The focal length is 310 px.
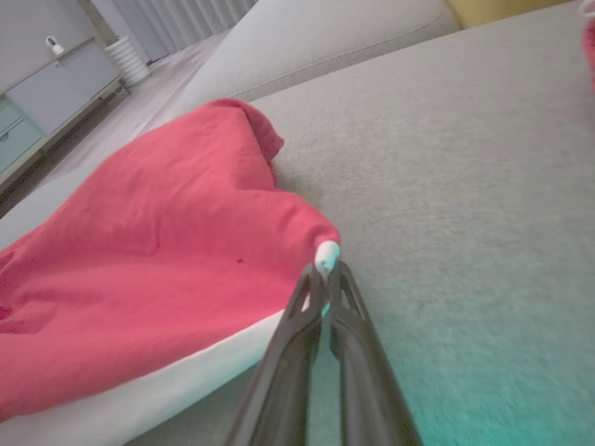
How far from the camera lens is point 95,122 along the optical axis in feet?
8.776

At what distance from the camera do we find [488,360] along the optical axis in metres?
0.095

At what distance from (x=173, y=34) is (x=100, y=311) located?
4.263 metres

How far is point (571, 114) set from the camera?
0.487ft

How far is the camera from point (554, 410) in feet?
0.263

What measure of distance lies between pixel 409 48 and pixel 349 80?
72 mm

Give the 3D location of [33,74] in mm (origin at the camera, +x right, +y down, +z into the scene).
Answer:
(-1762, -996, 2177)

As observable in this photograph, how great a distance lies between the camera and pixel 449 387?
9.5 cm

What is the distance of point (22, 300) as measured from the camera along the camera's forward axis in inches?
7.52

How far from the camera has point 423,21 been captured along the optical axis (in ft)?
1.558

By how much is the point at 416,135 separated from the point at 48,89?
9.417 feet

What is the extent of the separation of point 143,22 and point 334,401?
4.462 metres

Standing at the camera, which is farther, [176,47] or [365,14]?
[176,47]

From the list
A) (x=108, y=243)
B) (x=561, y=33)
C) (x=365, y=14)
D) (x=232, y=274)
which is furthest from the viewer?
(x=365, y=14)

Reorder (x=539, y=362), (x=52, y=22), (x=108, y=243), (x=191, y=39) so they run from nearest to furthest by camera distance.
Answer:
1. (x=539, y=362)
2. (x=108, y=243)
3. (x=52, y=22)
4. (x=191, y=39)

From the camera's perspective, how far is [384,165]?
177 mm

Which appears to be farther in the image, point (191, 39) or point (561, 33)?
point (191, 39)

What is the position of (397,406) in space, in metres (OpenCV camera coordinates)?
(0.019, 0.035, 0.053)

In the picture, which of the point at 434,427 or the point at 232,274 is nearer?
the point at 434,427

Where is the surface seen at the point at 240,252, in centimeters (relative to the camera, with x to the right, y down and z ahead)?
(-2.6, 1.4, 14.1)

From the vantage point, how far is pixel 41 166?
2.351m
